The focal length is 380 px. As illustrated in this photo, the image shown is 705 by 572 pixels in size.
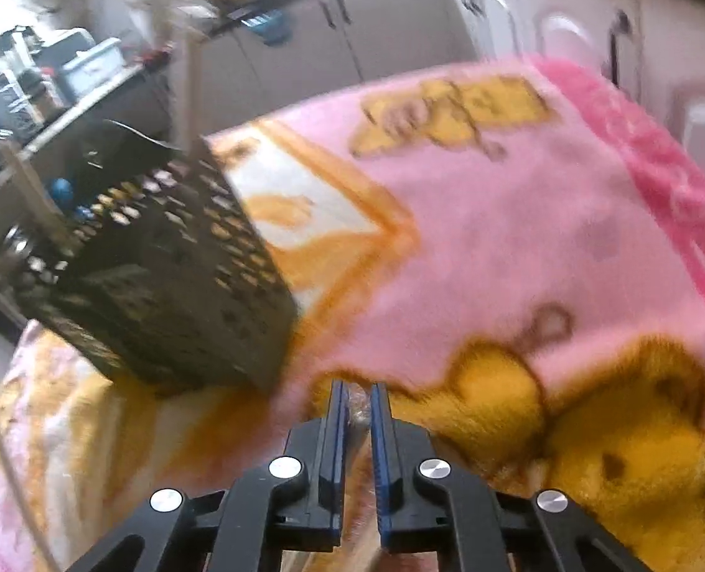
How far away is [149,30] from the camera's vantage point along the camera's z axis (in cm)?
142.9

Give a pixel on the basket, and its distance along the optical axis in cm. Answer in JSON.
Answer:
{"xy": [163, 276], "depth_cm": 13.9}

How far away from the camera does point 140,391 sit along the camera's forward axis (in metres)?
0.24

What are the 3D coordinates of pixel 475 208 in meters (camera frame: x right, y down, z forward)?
(0.084, -0.053, 0.248)

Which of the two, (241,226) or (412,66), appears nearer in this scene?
(241,226)

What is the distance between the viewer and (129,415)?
23.0cm

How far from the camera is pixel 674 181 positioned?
7.73 inches

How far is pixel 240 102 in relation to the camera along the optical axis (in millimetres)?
1486

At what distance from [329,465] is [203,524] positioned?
3.2 cm

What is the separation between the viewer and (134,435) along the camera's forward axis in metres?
0.22

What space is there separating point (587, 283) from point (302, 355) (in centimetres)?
16.5

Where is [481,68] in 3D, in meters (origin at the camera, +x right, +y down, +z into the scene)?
(0.167, -0.288, 0.422)

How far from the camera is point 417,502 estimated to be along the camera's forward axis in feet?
0.23

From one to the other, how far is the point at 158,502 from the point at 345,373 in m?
0.14

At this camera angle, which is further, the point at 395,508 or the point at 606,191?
the point at 606,191

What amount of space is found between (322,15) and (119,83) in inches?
33.45

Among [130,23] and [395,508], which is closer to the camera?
[395,508]

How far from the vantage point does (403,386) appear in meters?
0.18
